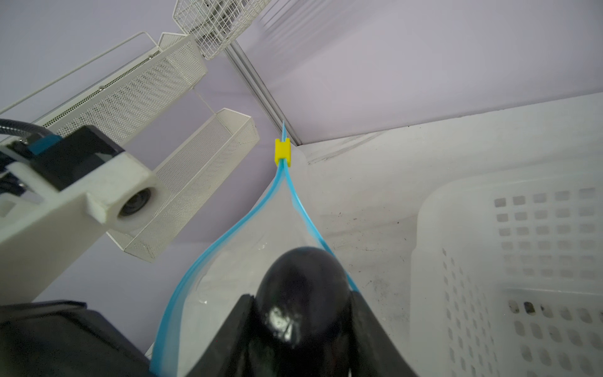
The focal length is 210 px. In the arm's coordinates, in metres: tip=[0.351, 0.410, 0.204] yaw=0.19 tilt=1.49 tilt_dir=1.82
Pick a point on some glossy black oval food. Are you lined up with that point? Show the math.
Glossy black oval food: at (300, 271)
Where the gripper would land if lowered straight down: (295, 303)
Error right in the image ≈ 0.014 m
Error up in the image ≈ -0.002 m
Image right, in the arm's axes = (cos(yaw), sin(yaw)) = (cos(0.19), sin(0.19)) = (0.982, 0.189)
Image up, in the arm's axes = (-sin(yaw), cos(yaw)) = (-0.189, 0.982)
Move = error right × image right + error up × image up = 0.014 × (0.982, 0.189) + (-0.002) × (-0.189, 0.982) = (0.014, 0.001) m
Target = tip + move = (0.351, 0.410) + (0.014, 0.001) = (0.365, 0.411) m
Length of the move = √(0.014² + 0.001²) = 0.014 m
Lined up (within 0.02 m)? 0.014 < 0.02, so yes
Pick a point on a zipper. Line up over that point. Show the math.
Zipper: at (168, 326)
Where the gripper would land if lowered straight down: (295, 303)
Error right in the image ≈ -0.063 m
Error up in the image ≈ 0.000 m
Image right, in the arm's axes = (cos(yaw), sin(yaw)) = (cos(0.19), sin(0.19)) = (0.982, 0.189)
Image up, in the arm's axes = (-sin(yaw), cos(yaw)) = (-0.189, 0.982)
Move = error right × image right + error up × image up = -0.063 × (0.982, 0.189) + 0.000 × (-0.189, 0.982) = (-0.062, -0.012) m
Target = tip + move = (0.351, 0.410) + (-0.062, -0.012) = (0.289, 0.398) m
Length of the move = √((-0.062)² + (-0.012)²) = 0.063 m
Lined up before the move (within 0.02 m)? 0.063 ≥ 0.02, so no
